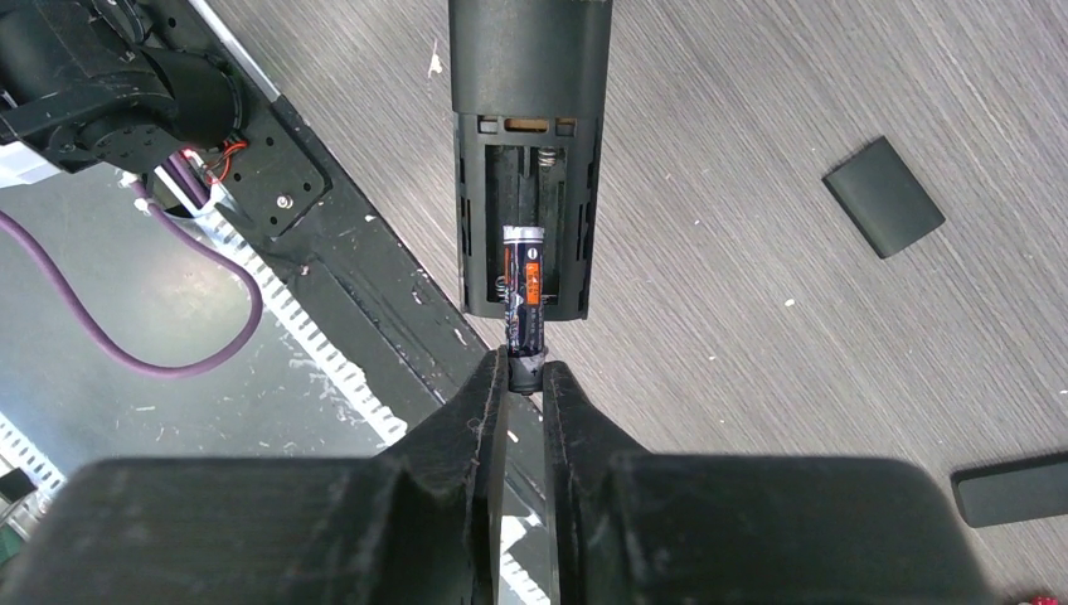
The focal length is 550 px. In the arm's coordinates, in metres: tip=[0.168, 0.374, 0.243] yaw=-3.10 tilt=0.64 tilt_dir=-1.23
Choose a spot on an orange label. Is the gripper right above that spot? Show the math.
Orange label: at (533, 276)
Spot straight below the gripper: (605, 237)
Offset right in the image ≈ 0.002 m
Offset up in the image ≈ 0.026 m (measured in the arm's xy plane; from this camera angle, the point appears below the landing spot)
Image right, in the arm's axes = (cos(yaw), sin(yaw)) = (cos(-3.10), sin(-3.10)) = (-0.999, -0.042)
Image up, in the arm's axes = (-sin(yaw), cos(yaw)) = (0.042, -0.999)
Move = offset right * image right + offset up * image up = 0.002 * (-0.999, -0.042) + 0.026 * (0.042, -0.999) = (-0.001, -0.026) m
New position = tip + move = (0.168, 0.374) + (-0.001, -0.026) = (0.167, 0.348) m
Length of the move = sqrt((-0.001)^2 + (-0.026)^2) = 0.026 m
Lined up (within 0.02 m)? 0.026 >= 0.02, so no
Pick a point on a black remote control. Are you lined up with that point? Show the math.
Black remote control: at (523, 165)
Spot straight below the gripper: (605, 237)
Offset right in the image ≈ -0.004 m
Offset up in the image ≈ 0.053 m
Image right, in the arm's axes = (cos(yaw), sin(yaw)) = (cos(-3.10), sin(-3.10)) = (-0.999, -0.042)
Image up, in the arm's axes = (-sin(yaw), cos(yaw)) = (0.042, -0.999)
Move = offset right * image right + offset up * image up = -0.004 * (-0.999, -0.042) + 0.053 * (0.042, -0.999) = (0.006, -0.053) m
New position = tip + move = (0.168, 0.374) + (0.006, -0.053) = (0.174, 0.321) m
Length of the move = sqrt(0.006^2 + (-0.053)^2) = 0.053 m
Lined up (within 0.02 m)? 0.053 >= 0.02, so no
